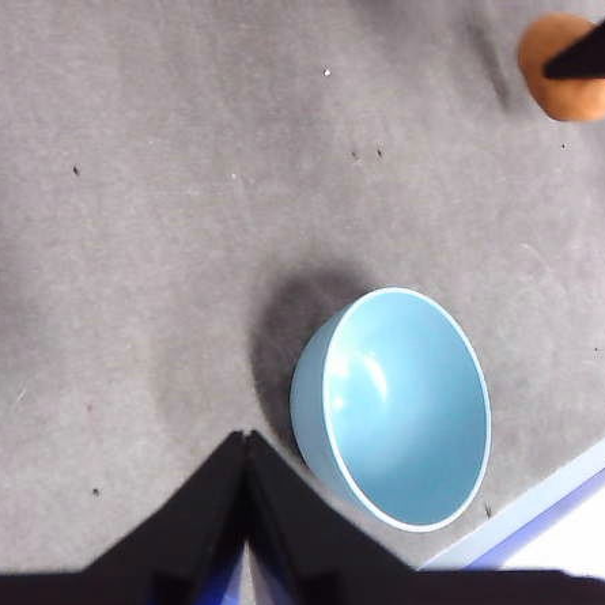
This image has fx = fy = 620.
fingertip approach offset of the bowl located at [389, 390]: 8.8 in.
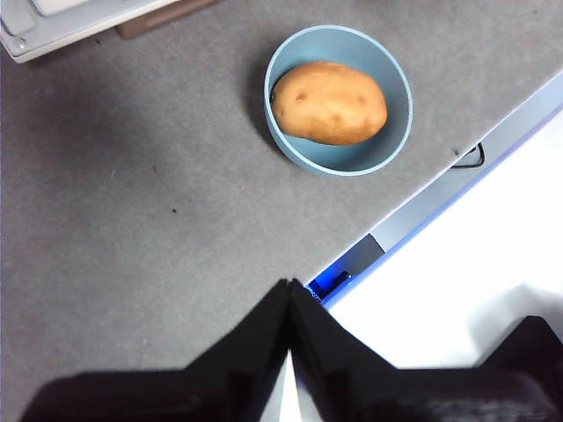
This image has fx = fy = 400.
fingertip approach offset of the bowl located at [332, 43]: 9.6 in.
